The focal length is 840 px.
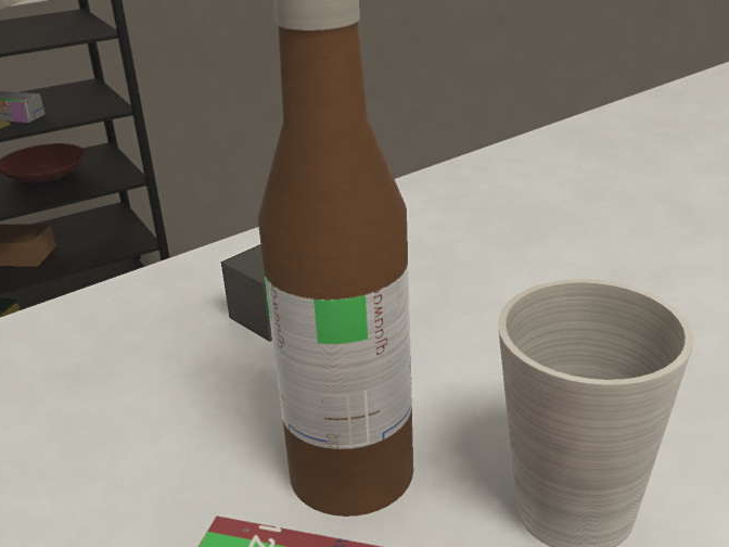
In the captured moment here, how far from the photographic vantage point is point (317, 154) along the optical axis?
30.6 cm

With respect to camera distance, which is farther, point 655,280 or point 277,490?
point 655,280

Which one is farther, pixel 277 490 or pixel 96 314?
pixel 96 314

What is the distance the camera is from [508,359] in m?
0.323

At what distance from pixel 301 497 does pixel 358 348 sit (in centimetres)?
9.5

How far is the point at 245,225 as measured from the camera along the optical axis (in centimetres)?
203.3

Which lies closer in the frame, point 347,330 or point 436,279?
point 347,330

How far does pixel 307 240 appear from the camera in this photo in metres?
0.313

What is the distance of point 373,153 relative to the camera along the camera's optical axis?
0.316 m

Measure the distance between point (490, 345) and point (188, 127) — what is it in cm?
231.9

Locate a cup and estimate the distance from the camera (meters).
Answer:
(585,422), 0.308 meters

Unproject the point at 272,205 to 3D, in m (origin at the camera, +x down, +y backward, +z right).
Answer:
(-0.026, -0.320, -0.035)

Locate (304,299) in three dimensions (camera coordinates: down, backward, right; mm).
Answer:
(10, -326, -23)

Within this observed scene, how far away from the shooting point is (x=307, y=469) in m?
0.374

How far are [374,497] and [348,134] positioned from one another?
6.60 inches

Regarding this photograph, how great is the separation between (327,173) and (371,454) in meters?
0.130

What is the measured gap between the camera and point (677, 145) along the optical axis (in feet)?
2.455

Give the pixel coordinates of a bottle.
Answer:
(336, 274)

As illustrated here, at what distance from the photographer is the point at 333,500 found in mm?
377
